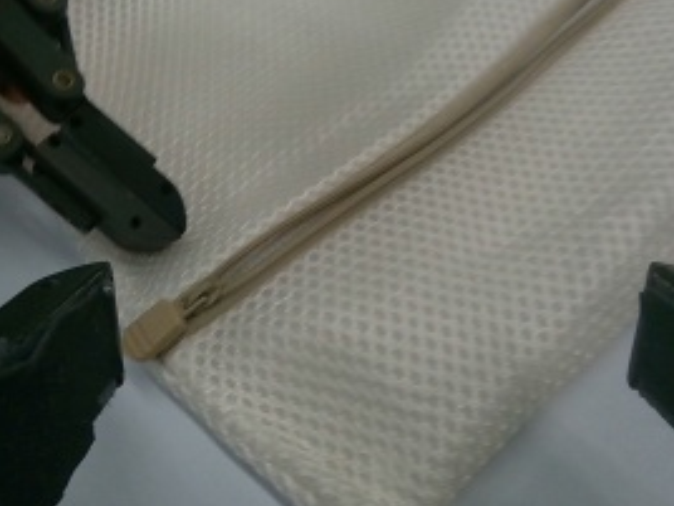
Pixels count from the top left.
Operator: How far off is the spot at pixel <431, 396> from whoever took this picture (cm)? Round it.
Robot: 12 cm.
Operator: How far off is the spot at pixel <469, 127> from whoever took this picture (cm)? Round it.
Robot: 16 cm.
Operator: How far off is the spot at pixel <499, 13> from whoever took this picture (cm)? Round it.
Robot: 17 cm.
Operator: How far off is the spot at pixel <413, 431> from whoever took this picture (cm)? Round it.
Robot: 12 cm.
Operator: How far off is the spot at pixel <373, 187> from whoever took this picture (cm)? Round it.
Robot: 14 cm.
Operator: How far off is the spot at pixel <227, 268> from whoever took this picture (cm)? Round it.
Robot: 14 cm.
